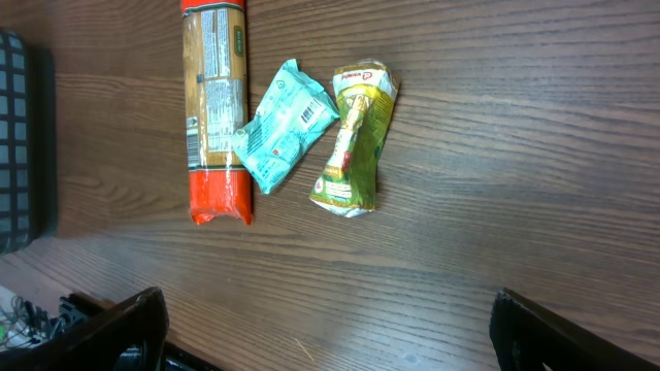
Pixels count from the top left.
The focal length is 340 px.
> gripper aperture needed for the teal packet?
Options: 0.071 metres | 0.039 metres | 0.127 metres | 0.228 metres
0.071 metres
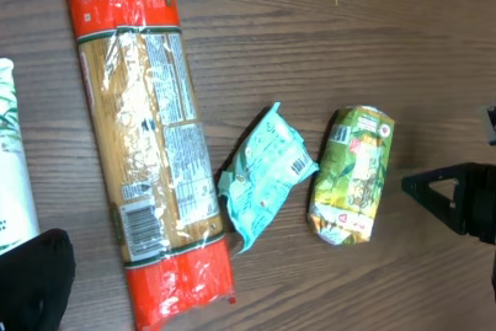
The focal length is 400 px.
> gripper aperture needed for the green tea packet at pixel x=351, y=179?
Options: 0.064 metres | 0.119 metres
0.064 metres
